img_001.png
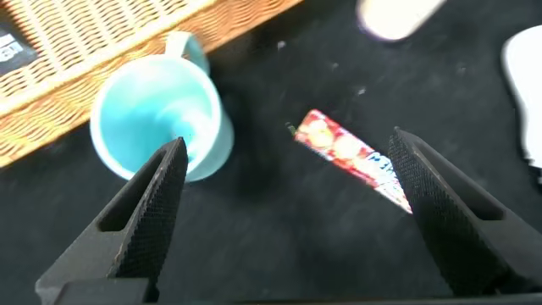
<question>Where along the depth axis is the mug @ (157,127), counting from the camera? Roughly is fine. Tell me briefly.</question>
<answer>The mug @ (157,127) sits about 24 centimetres away.</answer>
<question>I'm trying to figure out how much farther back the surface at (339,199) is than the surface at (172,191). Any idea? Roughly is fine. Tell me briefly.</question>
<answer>Around 15 centimetres, I think.</answer>
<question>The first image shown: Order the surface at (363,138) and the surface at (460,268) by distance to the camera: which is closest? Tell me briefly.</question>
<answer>The surface at (460,268) is the nearer one.</answer>
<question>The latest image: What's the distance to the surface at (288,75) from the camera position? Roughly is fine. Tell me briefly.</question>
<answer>Estimated at 27 centimetres.</answer>
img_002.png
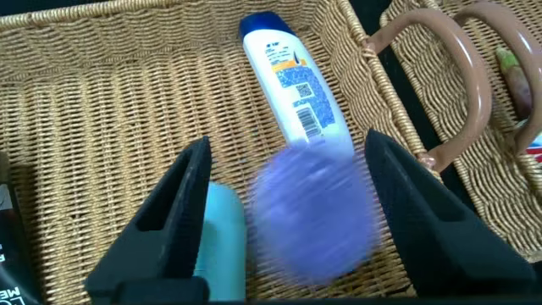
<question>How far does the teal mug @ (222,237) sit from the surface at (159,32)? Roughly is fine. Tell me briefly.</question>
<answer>I'd say 21 centimetres.</answer>
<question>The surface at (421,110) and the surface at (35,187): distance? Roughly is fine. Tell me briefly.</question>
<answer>That's roughly 38 centimetres.</answer>
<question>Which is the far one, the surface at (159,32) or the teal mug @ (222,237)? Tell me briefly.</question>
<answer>The surface at (159,32) lies farther out.</answer>
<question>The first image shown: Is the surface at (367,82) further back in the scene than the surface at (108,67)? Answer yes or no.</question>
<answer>yes</answer>
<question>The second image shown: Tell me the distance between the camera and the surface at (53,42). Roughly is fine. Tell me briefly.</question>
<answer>24 centimetres or so.</answer>
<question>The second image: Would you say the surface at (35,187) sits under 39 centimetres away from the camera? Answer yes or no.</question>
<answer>yes</answer>
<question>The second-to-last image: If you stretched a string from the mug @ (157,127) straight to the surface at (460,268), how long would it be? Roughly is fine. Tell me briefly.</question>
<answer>About 23 centimetres, straight-line.</answer>
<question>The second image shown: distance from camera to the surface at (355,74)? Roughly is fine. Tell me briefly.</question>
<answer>25 centimetres from the camera.</answer>
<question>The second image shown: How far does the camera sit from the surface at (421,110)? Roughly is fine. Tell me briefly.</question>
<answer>I'd say 29 centimetres.</answer>
